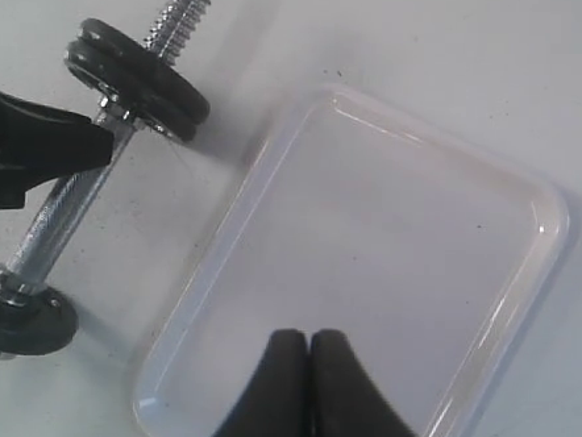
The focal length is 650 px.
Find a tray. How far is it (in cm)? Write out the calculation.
Location: (375, 250)
Opposite edges: (212, 237), (488, 386)
Size in pixels = sqrt((488 - 212)^2 + (386 - 237)^2) = 314 px
Physical size ≈ 20.7 cm
Distance = focal length * physical size / size in pixels = 650 * 20.7 / 314 = 42.9 cm
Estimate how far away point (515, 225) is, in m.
0.42
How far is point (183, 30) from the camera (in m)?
0.43
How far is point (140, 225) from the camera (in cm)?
47.0
